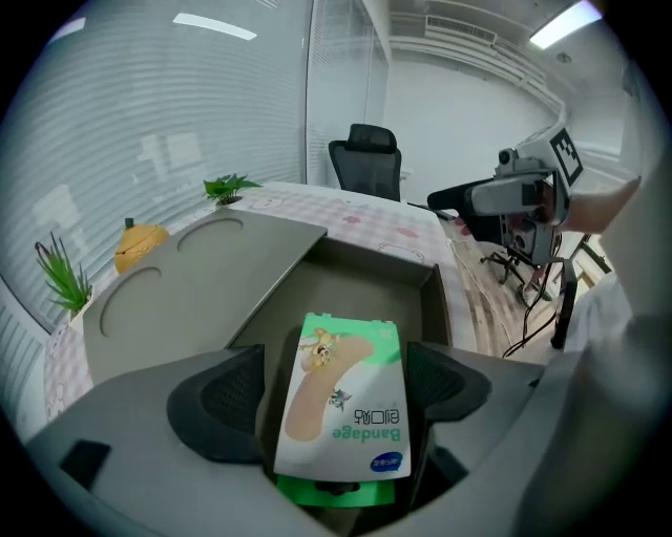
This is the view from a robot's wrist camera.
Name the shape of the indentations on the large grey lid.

Curved, like circular arcs

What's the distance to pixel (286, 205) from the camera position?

35.1 cm

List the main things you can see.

There is a bandage package, a grey box with its lid, green plants, a yellow object, a black office chair and another gripper device.

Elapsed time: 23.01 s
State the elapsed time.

23.01 s

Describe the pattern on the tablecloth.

The tablecloth has a pale pink and white checked pattern with some pink designs on it.

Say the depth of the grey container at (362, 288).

16.8 cm

